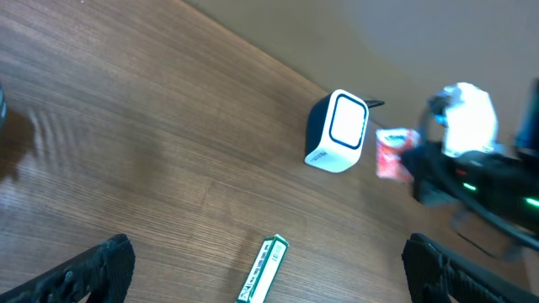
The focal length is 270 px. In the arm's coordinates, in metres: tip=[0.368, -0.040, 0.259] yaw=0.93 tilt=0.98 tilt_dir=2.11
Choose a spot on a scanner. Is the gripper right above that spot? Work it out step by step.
Scanner: at (338, 130)
Where the gripper would land: (149, 264)
Offset right in the image ≈ 0.246 m
Offset up in the image ≈ 0.209 m
Image right, in the arm's axes = (cos(yaw), sin(yaw)) = (cos(0.93), sin(0.93)) = (0.598, 0.802)
Image up, in the arm's axes = (-sin(yaw), cos(yaw)) = (-0.802, 0.598)
Move = offset right × image right + offset up × image up = 0.246 × (0.598, 0.802) + 0.209 × (-0.802, 0.598) = (-0.021, 0.322) m
New position = tip + move = (0.368, -0.040) + (-0.021, 0.322) = (0.347, 0.282) m
Distance to move = √((-0.021)² + 0.322²) = 0.323 m
Lined up (within 0.02 m)? 0.323 ≥ 0.02, so no
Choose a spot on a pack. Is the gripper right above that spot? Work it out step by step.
Pack: at (391, 153)
Where the gripper would land: (149, 264)
Offset right in the image ≈ 0.285 m
Offset up in the image ≈ 0.155 m
Image right, in the arm's axes = (cos(yaw), sin(yaw)) = (cos(0.93), sin(0.93)) = (0.598, 0.802)
Image up, in the arm's axes = (-sin(yaw), cos(yaw)) = (-0.802, 0.598)
Move = offset right × image right + offset up × image up = 0.285 × (0.598, 0.802) + 0.155 × (-0.802, 0.598) = (0.046, 0.321) m
New position = tip + move = (0.368, -0.040) + (0.046, 0.321) = (0.414, 0.281) m
Distance to move = √(0.046² + 0.321²) = 0.324 m
Lined up (within 0.02 m)? 0.324 ≥ 0.02, so no
